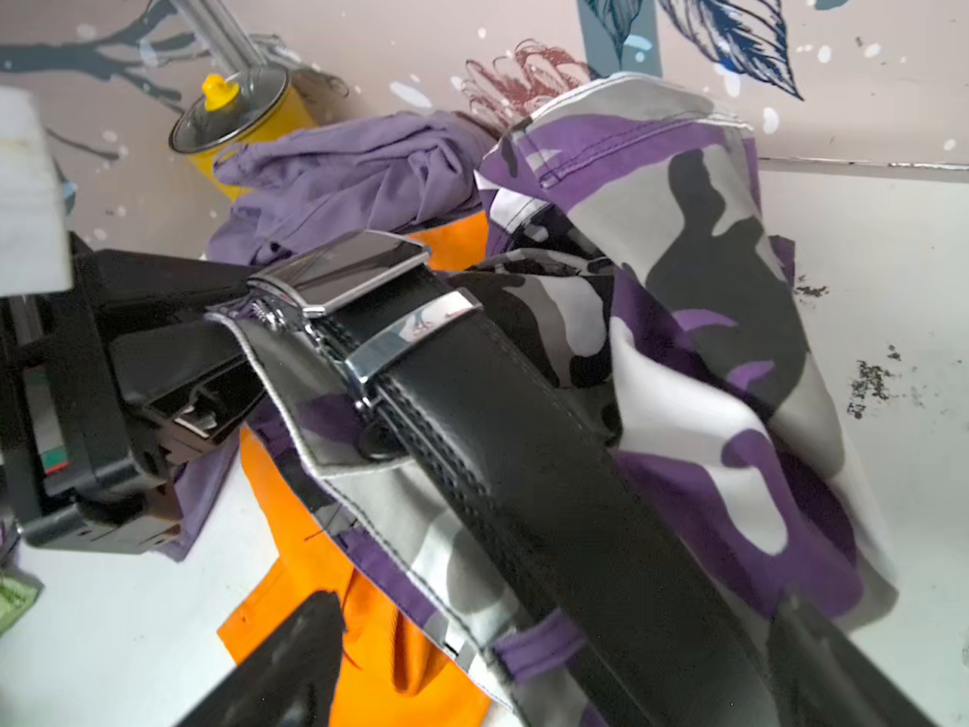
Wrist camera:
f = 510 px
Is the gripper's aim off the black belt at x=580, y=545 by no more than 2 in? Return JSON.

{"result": true}

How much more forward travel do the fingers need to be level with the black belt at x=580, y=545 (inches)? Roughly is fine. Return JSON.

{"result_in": 1}

